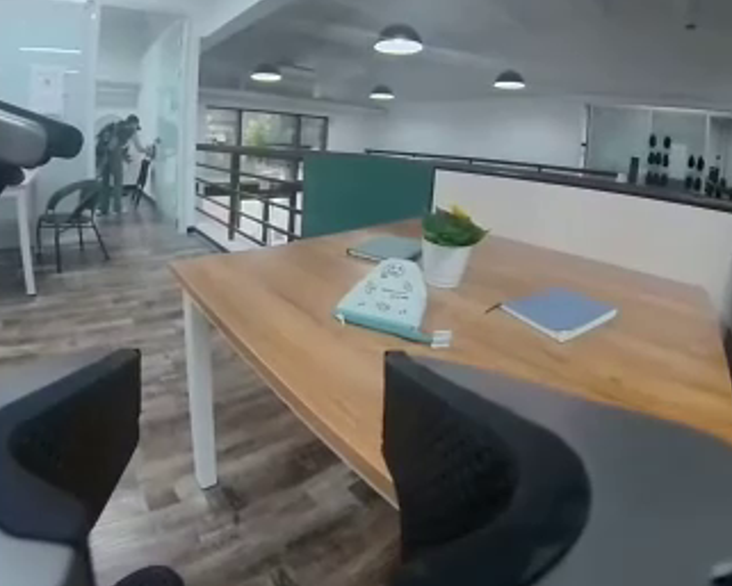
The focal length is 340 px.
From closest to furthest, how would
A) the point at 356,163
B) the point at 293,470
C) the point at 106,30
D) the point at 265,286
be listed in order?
the point at 265,286 → the point at 293,470 → the point at 356,163 → the point at 106,30

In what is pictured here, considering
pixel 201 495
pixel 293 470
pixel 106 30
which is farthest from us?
pixel 106 30

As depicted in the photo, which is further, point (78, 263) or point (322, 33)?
point (322, 33)

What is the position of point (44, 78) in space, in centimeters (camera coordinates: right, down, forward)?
(-267.3, -167.4, 167.9)

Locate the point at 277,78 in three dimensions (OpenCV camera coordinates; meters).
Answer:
(-1.248, -3.263, 4.484)

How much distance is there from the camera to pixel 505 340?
603mm

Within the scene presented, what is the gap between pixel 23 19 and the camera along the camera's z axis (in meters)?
1.296

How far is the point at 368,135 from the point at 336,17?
6.737 feet

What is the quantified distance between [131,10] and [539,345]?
3759 mm

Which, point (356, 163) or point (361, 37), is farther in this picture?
point (361, 37)

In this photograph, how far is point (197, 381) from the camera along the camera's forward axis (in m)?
0.842

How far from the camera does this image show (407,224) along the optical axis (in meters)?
1.288

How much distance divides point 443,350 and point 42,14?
3.683 m

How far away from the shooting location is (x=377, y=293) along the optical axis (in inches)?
25.67

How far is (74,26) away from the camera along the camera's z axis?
1646 mm

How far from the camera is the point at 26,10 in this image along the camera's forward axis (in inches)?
49.93

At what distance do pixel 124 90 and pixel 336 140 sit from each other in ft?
11.192

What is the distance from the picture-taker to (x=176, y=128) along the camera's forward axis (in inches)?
111.71

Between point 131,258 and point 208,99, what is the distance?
3.149m

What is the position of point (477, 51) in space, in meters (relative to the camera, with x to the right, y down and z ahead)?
(1.988, -3.578, 4.645)

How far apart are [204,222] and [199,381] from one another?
2995mm

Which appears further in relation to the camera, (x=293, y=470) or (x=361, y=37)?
(x=361, y=37)

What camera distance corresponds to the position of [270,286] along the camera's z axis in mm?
696
